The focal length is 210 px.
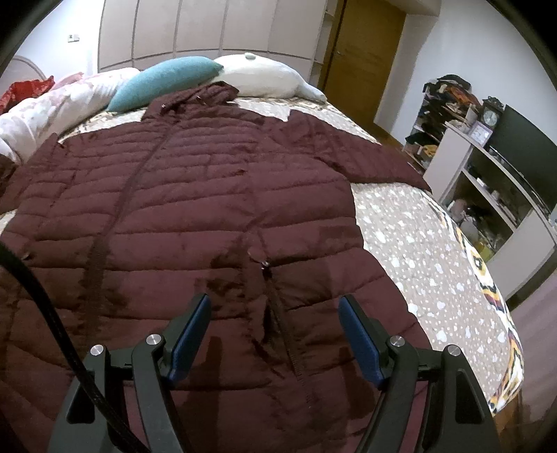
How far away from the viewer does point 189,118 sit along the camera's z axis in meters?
0.34

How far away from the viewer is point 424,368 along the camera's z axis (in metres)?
0.06

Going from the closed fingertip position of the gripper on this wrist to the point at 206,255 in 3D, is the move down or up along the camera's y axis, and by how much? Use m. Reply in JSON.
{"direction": "up", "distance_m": 0.025}

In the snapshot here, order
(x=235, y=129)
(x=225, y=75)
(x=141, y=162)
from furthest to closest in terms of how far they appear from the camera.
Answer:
(x=225, y=75), (x=235, y=129), (x=141, y=162)

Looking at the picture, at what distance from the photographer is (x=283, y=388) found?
106mm

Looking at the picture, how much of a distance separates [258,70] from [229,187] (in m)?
0.70

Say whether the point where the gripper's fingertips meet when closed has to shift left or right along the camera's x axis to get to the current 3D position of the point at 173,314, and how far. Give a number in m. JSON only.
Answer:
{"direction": "left", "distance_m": 0.070}

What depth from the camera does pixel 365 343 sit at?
0.07 m

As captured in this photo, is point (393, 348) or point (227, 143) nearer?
point (393, 348)

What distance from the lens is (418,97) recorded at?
170.0 cm

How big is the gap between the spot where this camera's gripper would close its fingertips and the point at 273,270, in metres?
0.04

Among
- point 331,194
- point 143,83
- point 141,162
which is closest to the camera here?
point 331,194

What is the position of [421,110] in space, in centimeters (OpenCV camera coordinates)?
(147.2, -130.5, 146.7)

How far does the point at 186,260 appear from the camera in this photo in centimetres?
15.3

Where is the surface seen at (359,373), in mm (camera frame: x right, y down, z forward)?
(56, 89, 115)

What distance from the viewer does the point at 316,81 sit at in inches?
80.86

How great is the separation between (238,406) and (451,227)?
0.43 metres

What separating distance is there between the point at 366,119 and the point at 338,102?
54.1cm

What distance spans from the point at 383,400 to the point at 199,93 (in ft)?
1.99

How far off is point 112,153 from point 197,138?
15.2 cm

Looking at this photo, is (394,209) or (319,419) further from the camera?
(394,209)

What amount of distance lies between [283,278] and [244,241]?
1.72 inches

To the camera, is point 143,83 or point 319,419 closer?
point 319,419

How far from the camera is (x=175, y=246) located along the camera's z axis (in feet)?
0.52

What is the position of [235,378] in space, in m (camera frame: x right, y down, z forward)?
(-0.024, 0.083, 0.108)

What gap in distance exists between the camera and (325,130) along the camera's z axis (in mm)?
350

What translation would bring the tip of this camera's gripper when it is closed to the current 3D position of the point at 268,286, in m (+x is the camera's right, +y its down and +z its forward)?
(-0.006, -0.002, 0.026)
